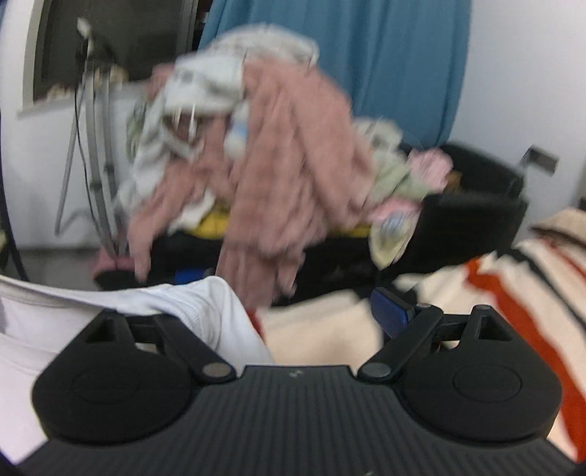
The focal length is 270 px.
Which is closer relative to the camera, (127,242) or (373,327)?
(373,327)

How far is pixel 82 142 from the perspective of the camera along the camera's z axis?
2.572ft

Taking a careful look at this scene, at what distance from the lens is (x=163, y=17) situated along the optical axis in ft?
2.82

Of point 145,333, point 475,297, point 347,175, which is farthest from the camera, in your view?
point 347,175

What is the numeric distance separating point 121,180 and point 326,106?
897 mm

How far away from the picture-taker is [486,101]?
43.52 inches

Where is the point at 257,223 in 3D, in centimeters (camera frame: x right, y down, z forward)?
(-9.1, -0.8, 61.4)

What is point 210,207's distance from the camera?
0.73m

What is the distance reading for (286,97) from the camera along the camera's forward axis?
1.979 feet

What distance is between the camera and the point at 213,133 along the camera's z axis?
67.2 cm

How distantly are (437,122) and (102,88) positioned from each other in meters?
1.68

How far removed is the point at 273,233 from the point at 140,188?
426 millimetres

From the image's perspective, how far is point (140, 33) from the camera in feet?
2.83

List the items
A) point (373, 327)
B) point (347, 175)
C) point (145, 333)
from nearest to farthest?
point (145, 333)
point (373, 327)
point (347, 175)

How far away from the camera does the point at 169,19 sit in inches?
34.53

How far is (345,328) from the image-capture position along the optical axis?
0.25m

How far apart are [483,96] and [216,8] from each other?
4.588ft

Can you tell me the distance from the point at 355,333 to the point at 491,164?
1273 mm

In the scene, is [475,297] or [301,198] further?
[301,198]

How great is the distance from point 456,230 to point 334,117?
51.6 centimetres

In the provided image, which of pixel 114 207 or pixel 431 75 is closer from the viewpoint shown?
pixel 114 207

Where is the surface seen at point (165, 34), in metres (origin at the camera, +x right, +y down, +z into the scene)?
(-0.609, -0.890, 0.909)

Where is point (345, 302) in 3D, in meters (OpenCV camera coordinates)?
(0.051, 0.081, 0.281)
